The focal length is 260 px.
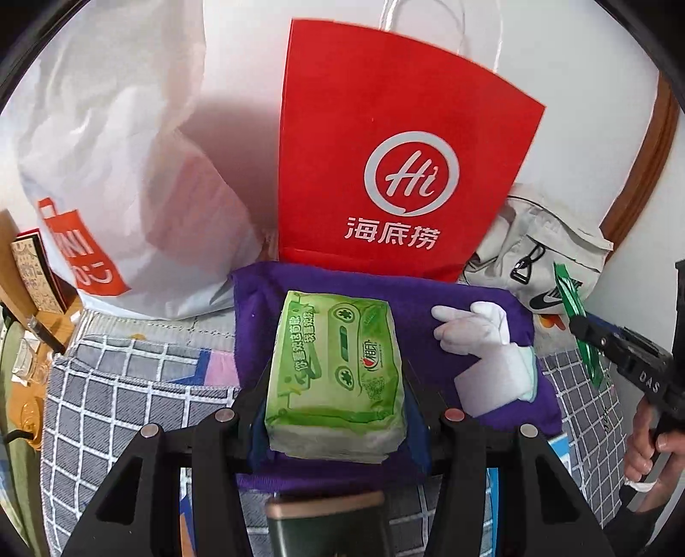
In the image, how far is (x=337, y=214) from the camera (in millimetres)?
234

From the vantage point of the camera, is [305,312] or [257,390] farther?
[305,312]

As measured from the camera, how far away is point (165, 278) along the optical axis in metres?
0.176

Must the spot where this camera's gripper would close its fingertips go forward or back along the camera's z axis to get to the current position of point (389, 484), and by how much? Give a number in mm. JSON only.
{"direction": "forward", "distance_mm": 49}

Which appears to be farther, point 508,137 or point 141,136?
point 508,137

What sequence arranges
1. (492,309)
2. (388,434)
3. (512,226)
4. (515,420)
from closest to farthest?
(388,434)
(515,420)
(512,226)
(492,309)

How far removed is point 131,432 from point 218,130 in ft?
1.088

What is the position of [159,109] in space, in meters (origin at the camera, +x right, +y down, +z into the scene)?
(-0.098, -0.103, 0.090)

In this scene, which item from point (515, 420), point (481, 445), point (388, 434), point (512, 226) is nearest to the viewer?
point (481, 445)

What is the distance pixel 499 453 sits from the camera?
6.1 cm

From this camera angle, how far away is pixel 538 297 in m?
0.312

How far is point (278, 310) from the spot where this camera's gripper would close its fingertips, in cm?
14.2

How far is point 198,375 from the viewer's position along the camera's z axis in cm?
21.7

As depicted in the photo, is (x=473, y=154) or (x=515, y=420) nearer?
(x=473, y=154)

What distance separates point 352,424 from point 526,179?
44.9cm

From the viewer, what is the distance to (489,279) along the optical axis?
12.74 inches

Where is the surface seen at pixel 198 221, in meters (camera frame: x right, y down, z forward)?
(-0.107, -0.058, 0.175)

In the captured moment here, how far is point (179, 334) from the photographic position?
0.773 ft

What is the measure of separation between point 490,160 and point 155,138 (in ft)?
0.837

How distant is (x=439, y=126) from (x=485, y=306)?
0.748 feet

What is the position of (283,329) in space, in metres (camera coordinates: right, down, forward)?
(-0.023, 0.013, 0.109)

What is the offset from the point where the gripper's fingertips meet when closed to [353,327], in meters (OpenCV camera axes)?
(0.007, -0.022, -0.016)

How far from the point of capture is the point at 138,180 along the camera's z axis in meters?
0.106

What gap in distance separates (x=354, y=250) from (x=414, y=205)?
0.078 metres

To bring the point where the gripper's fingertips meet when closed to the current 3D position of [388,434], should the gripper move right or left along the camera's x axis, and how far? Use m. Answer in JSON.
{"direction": "right", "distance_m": 0.019}

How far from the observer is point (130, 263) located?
0.143 m

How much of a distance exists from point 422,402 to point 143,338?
272 mm
